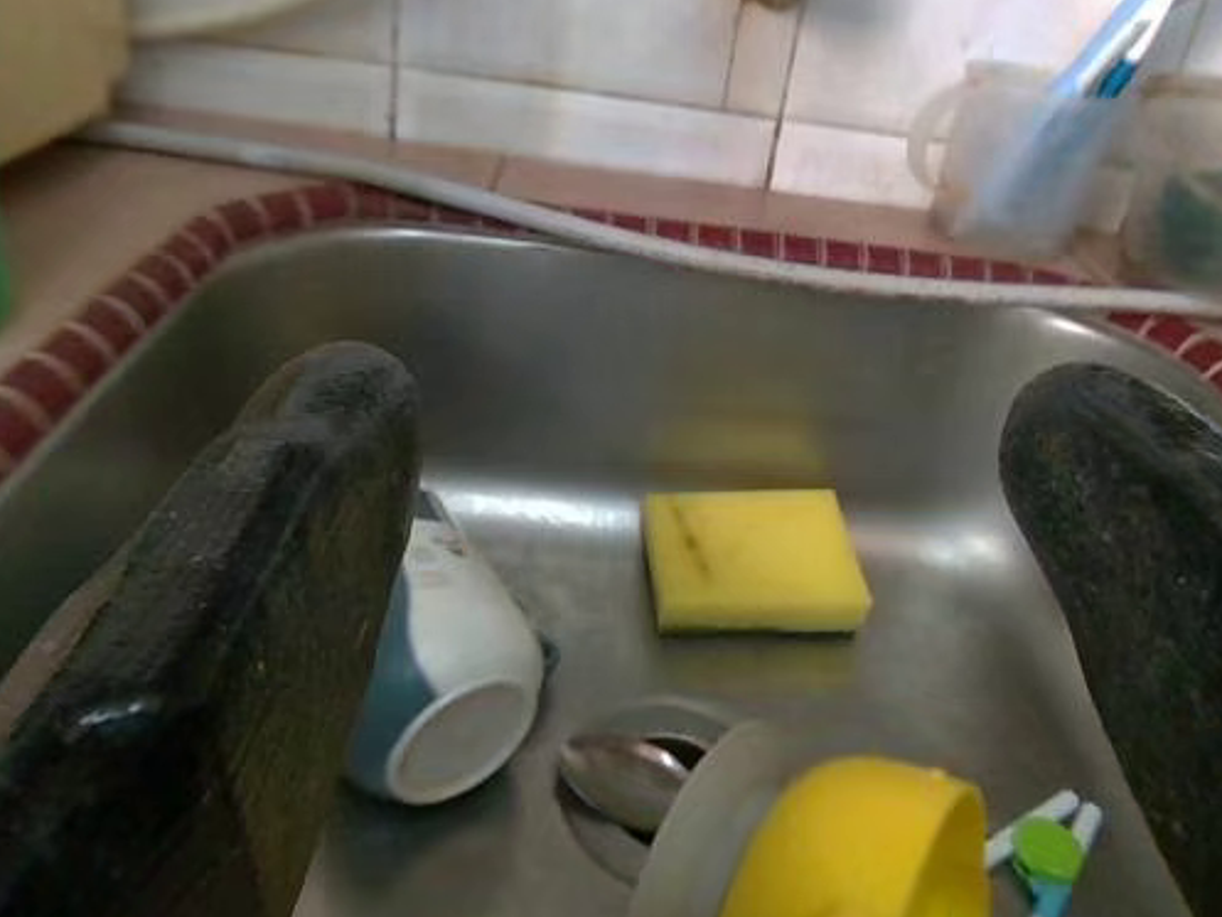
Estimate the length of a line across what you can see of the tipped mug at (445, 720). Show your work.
Physical size ≈ 8.1 cm
Opposite edges: (422, 806), (489, 564)
Size in the image = √((489 − 422)² + (806 − 564)²) = 251 px
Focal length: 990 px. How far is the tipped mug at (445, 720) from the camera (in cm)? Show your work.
Distance from the camera = focal length × physical size ÷ size in the image = 990 × 8.1 ÷ 251 = 31.9 cm
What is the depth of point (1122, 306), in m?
0.42
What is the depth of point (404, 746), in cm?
31.2
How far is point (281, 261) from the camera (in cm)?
37.8
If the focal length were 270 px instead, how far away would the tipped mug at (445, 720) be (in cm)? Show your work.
Distance from the camera = focal length × physical size ÷ size in the image = 270 × 8.1 ÷ 251 = 8.7 cm
